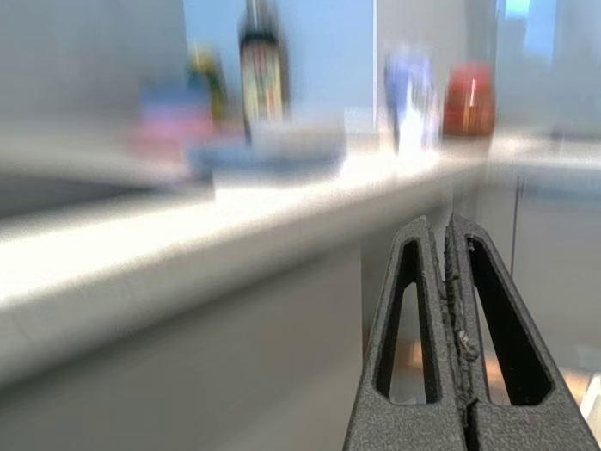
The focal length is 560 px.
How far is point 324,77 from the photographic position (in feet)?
3.204

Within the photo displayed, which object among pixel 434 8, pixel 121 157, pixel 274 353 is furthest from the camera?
pixel 434 8

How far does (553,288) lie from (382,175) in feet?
1.337

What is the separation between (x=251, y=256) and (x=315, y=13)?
25.32 inches

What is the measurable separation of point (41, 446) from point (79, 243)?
0.123 m

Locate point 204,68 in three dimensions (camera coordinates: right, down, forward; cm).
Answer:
(-17.1, -28.5, 107.6)

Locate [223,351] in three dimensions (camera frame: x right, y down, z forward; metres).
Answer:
(-0.061, 0.103, 0.464)

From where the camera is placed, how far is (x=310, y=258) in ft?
1.783

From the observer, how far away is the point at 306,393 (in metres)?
0.570

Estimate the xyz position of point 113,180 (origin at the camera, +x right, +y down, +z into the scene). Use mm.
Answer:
(-167, -40, 544)

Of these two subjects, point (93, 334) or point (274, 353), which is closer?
point (93, 334)

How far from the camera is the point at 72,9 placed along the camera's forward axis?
95.6cm

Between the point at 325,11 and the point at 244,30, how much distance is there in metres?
0.136

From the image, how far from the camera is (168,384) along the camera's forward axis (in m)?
0.421

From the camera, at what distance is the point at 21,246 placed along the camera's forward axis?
14.48 inches

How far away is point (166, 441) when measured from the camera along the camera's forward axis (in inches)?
16.82

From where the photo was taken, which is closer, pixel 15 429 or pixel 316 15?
pixel 15 429

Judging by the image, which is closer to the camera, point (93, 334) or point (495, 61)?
point (93, 334)

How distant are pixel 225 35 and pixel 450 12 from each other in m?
0.439

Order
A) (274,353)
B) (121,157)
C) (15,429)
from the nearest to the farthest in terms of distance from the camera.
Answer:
(15,429) → (274,353) → (121,157)

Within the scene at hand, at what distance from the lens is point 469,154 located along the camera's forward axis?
79.6cm

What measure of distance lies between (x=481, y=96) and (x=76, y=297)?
739mm

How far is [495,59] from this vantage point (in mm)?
1360
